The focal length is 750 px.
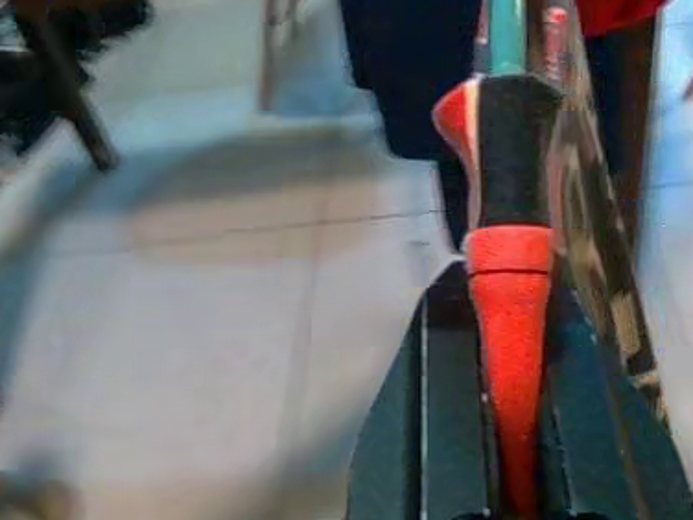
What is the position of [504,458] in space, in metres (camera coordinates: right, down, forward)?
(0.016, 0.019, 0.074)

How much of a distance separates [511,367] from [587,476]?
0.045 feet

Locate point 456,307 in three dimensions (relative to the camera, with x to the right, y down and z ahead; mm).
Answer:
(13, 5, 84)

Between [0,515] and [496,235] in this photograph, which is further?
[0,515]

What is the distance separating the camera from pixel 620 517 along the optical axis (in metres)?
0.064

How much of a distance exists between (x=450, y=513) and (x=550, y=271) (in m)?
0.029

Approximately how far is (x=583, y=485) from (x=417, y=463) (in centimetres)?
1.5

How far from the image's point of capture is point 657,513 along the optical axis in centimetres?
6.4

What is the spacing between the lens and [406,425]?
73 millimetres

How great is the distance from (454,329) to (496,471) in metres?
0.017

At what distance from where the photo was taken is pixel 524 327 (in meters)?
0.078

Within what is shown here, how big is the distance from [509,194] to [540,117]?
0.78 inches

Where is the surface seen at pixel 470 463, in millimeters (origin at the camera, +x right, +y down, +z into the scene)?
(12, 19, 69)

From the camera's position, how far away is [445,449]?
70mm

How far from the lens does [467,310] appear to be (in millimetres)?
83

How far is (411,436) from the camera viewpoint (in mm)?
73

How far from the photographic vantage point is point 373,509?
0.069 meters

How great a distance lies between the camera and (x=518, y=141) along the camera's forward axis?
0.322ft
